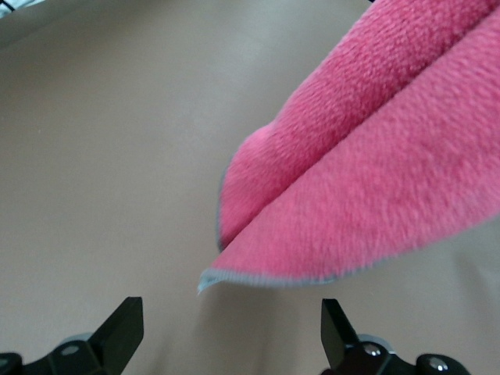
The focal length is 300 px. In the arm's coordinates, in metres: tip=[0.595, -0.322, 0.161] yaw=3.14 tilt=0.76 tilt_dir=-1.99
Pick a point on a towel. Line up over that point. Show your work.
Towel: pixel (373, 166)
Spot straight below the gripper: (181, 345)
Error right in the picture ~ 0.031 m
Error up in the picture ~ 0.037 m
Picture right, in the arm's axes = (cos(yaw), sin(yaw)) = (cos(3.14), sin(3.14)) = (-1.000, 0.002)
Picture up, in the arm's axes = (-sin(yaw), cos(yaw)) = (-0.002, -1.000)
Move = error right * picture right + error up * picture up = 0.031 * (-1.000, 0.002) + 0.037 * (-0.002, -1.000) = (-0.031, -0.037) m
Goal = tip + move = (0.595, -0.322) + (-0.031, -0.037) = (0.564, -0.359) m
Distance to move = sqrt((-0.031)**2 + (-0.037)**2) = 0.048 m
Lined up before moving (within 0.02 m)? 0.048 >= 0.02, so no
